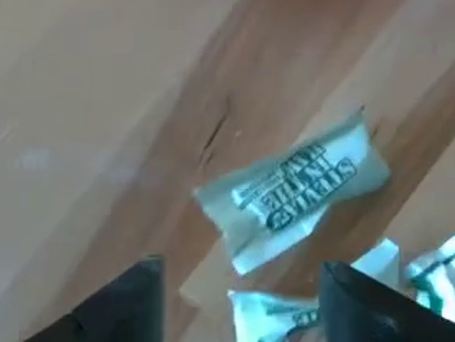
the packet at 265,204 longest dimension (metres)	0.06
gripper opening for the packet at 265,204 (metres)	0.03
